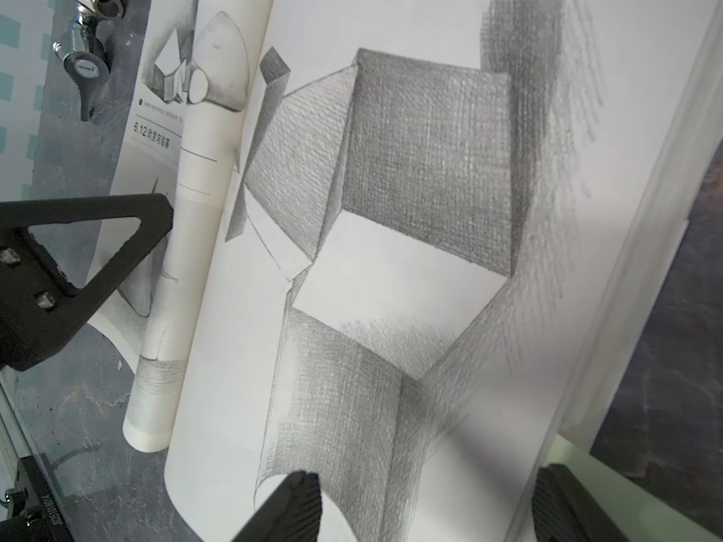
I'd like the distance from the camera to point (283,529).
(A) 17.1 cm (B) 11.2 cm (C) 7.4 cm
(C) 7.4 cm

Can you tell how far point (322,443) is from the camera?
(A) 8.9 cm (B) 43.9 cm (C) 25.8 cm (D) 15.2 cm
(D) 15.2 cm

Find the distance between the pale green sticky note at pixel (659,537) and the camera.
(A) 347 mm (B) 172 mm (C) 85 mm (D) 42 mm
(C) 85 mm

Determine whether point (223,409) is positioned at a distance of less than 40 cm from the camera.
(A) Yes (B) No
(A) Yes

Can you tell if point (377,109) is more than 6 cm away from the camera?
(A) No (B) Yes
(B) Yes

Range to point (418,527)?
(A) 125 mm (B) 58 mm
(A) 125 mm

